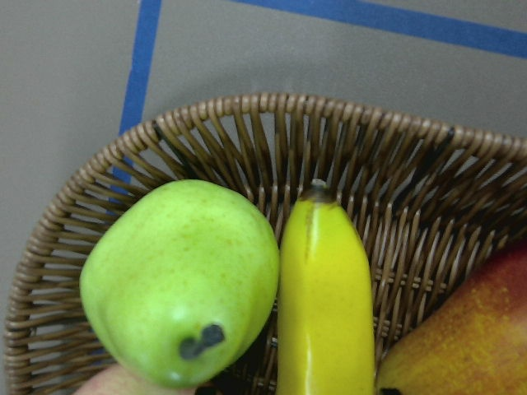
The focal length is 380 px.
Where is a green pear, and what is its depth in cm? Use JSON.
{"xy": [181, 280], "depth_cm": 11.8}
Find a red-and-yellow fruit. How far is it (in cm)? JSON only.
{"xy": [461, 329], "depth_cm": 13.1}
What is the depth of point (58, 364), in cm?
18.3
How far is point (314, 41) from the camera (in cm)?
17.3
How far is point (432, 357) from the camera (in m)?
0.133
